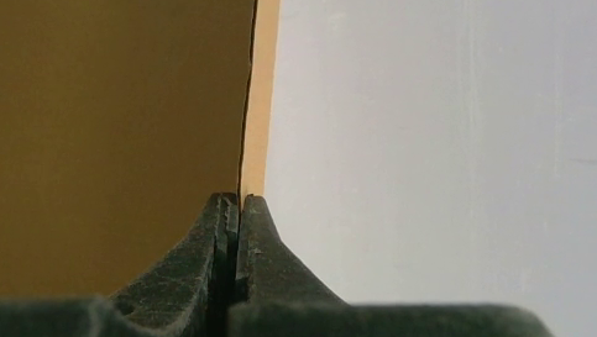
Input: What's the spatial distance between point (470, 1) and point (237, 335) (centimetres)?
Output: Estimated: 47.1 centimetres.
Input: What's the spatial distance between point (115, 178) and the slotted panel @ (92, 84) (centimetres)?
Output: Estimated: 4.3 centimetres.
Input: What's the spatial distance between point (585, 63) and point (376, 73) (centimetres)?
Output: Estimated: 16.7 centimetres.
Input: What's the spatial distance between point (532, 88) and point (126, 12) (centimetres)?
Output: Estimated: 35.2 centimetres.
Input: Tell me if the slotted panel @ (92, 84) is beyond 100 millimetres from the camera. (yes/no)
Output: yes
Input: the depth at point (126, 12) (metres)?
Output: 0.217 metres or so.
